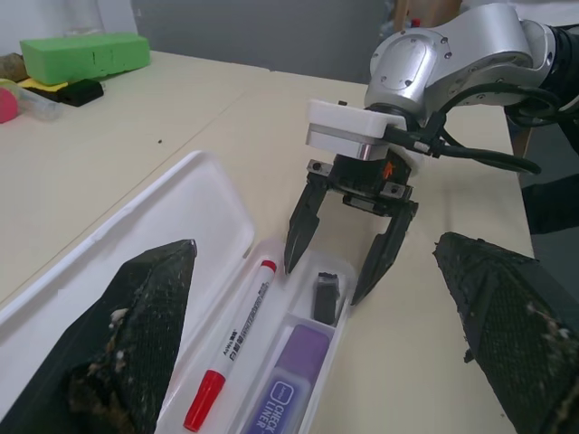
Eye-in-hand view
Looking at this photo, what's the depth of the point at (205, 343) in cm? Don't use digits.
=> twenty-five centimetres
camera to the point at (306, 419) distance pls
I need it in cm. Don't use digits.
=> twenty-one centimetres
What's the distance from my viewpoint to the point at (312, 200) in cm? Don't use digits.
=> twenty-seven centimetres
